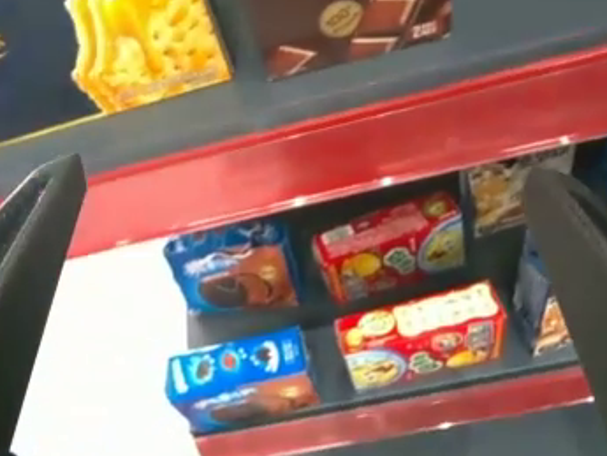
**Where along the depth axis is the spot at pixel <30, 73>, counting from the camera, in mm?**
About 239 millimetres.

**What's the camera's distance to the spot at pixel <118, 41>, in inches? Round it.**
About 9 inches.

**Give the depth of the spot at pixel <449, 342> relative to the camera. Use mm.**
About 547 millimetres.

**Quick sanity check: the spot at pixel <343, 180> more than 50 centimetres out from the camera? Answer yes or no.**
No.

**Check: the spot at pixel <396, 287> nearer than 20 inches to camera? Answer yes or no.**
No.

